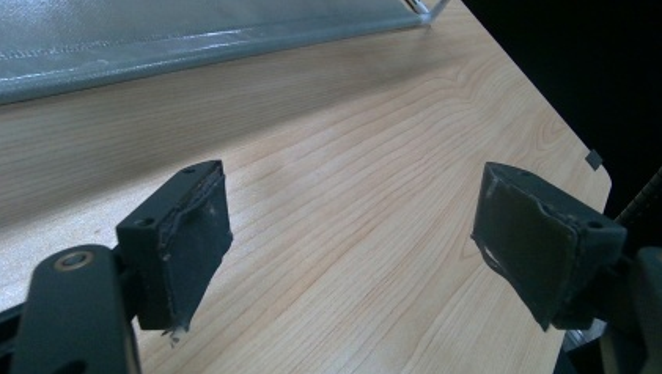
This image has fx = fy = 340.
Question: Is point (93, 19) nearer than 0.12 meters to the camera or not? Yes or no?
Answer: No.

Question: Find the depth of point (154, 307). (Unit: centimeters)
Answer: 7.4 centimeters.

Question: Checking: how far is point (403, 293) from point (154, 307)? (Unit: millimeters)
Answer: 162 millimeters.

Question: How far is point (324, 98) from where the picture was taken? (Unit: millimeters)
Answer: 255 millimeters.

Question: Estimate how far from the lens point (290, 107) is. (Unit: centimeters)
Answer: 23.4 centimeters.

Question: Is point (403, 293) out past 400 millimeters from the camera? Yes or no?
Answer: No.

